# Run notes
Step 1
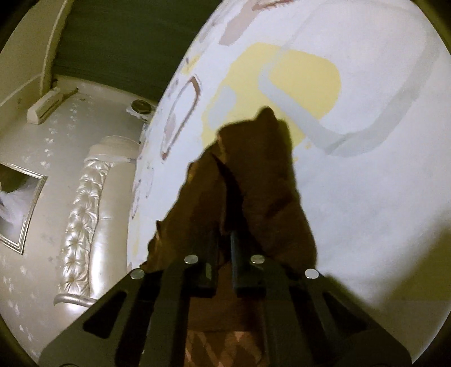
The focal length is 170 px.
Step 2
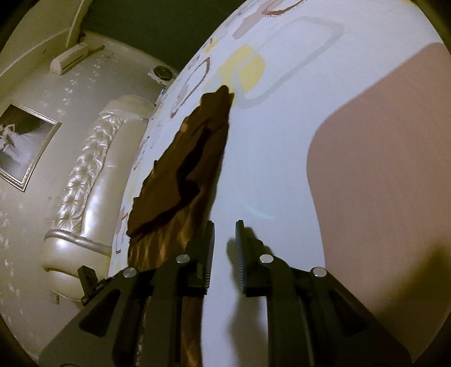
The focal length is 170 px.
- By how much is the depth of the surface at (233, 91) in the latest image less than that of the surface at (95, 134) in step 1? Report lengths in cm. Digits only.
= 144
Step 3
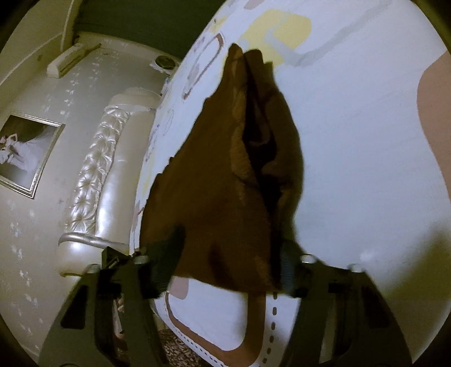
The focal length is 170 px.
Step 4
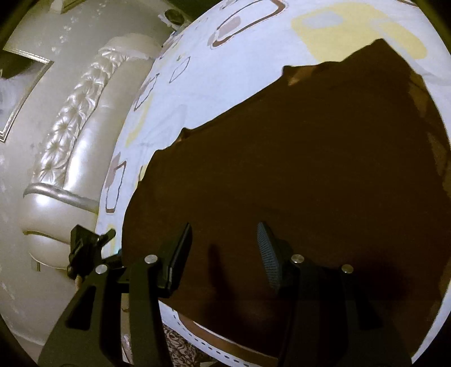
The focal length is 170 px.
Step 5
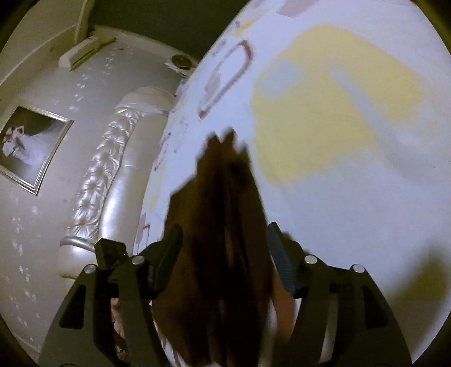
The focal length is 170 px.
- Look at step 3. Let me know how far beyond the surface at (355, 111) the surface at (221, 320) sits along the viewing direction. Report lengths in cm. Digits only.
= 5
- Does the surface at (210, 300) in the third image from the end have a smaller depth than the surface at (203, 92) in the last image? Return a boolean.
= True
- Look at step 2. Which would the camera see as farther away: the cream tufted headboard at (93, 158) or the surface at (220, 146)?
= cream tufted headboard at (93, 158)
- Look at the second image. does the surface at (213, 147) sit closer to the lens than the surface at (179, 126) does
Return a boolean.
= True
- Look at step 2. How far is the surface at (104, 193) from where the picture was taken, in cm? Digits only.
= 103
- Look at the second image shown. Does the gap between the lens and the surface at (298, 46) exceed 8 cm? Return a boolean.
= True
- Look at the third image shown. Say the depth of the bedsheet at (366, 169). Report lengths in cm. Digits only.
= 7
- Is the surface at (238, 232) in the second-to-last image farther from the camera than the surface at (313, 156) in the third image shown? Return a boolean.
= True
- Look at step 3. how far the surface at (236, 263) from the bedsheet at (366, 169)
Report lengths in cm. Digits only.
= 10
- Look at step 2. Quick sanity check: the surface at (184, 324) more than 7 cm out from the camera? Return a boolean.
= True
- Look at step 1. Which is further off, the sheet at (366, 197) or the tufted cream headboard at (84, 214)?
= tufted cream headboard
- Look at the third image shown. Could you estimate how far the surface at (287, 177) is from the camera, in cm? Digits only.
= 11
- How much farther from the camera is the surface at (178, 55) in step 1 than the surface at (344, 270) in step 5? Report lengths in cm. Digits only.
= 187
